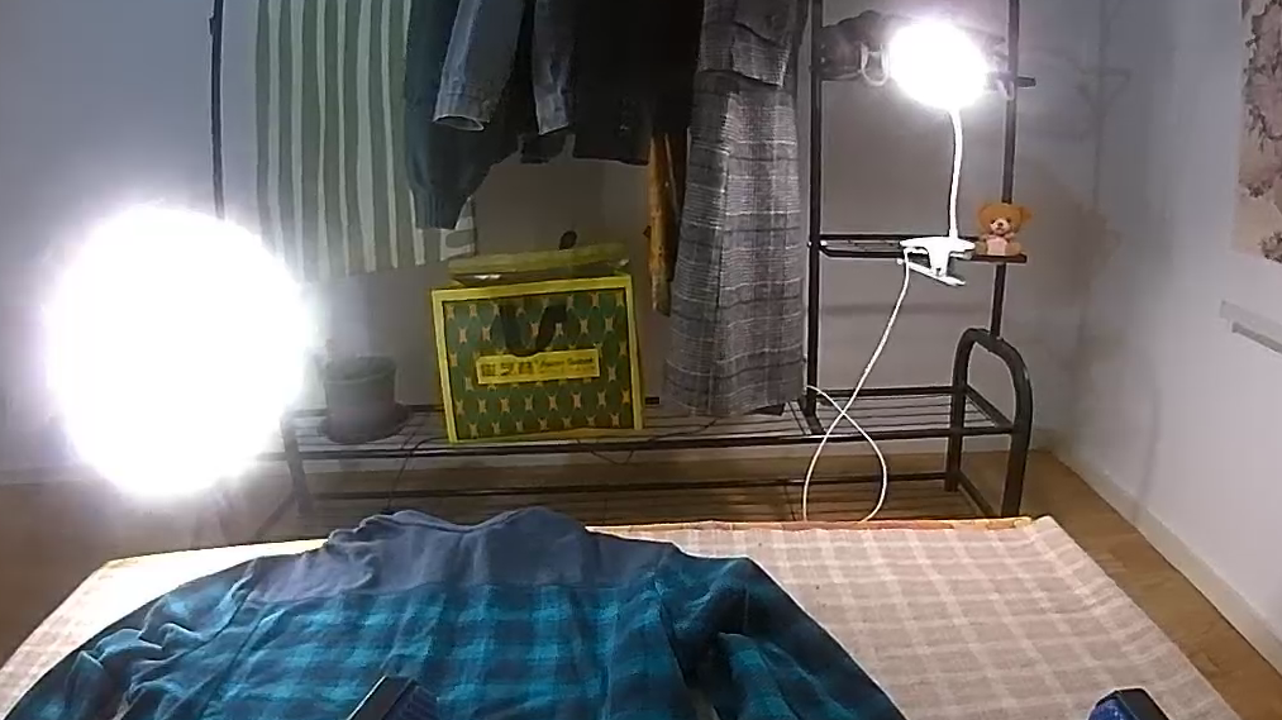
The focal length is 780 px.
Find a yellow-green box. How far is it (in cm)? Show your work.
Pixel: (538, 363)
Endpoints: (532, 279), (544, 436)
Size in the image = √((544 - 532)² + (436 - 279)²) = 157 px
Real size ≈ 26.2 cm
Depth = focal length × real size / size in the image = 780 × 26.2 / 157 = 130.2 cm
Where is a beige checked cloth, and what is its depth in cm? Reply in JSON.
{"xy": [1004, 629], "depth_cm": 67.9}
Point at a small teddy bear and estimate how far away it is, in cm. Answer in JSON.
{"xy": [997, 227], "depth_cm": 126.4}
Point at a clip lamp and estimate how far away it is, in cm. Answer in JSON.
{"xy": [934, 66], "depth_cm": 95.8}
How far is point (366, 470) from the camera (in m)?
1.492
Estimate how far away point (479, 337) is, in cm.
120.5
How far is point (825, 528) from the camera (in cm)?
86.1
